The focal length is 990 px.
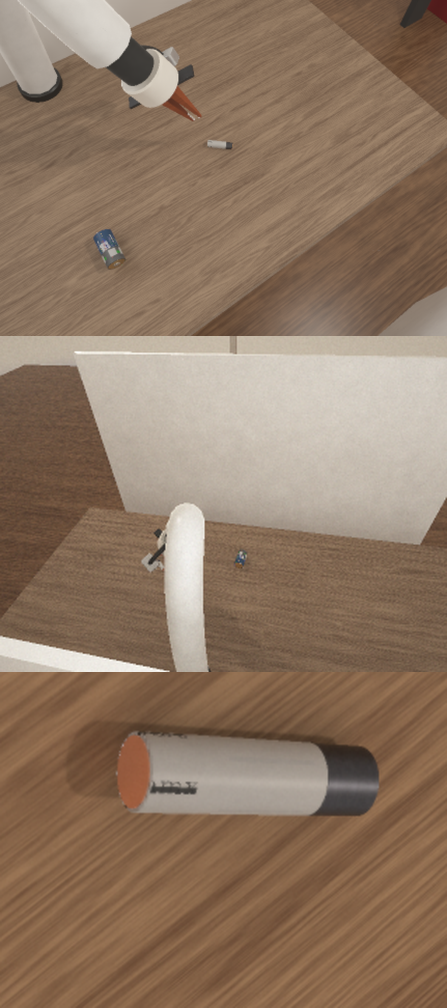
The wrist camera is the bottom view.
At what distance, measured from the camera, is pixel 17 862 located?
0.179m

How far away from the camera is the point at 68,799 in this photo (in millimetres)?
179

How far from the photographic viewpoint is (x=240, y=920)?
209 mm

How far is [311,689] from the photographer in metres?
0.194

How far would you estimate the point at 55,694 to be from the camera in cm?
16.9

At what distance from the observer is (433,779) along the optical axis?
21.9 centimetres

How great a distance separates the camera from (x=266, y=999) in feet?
0.726
